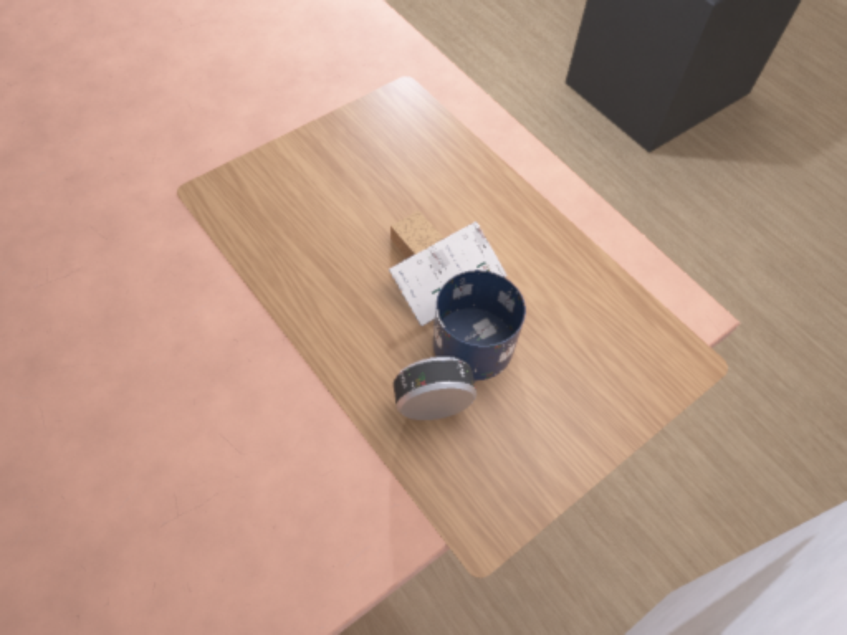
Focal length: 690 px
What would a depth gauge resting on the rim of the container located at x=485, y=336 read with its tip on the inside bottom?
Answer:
Around 0.077 m
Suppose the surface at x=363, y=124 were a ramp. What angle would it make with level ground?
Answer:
Around 0°
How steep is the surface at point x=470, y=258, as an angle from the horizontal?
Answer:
Around 28°
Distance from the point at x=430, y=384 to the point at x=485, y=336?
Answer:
Around 0.146 m
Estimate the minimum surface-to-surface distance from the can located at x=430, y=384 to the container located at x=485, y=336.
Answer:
Around 0.009 m
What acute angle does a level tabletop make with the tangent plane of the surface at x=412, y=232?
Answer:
Around 1°
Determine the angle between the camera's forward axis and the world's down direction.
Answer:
Around 31°
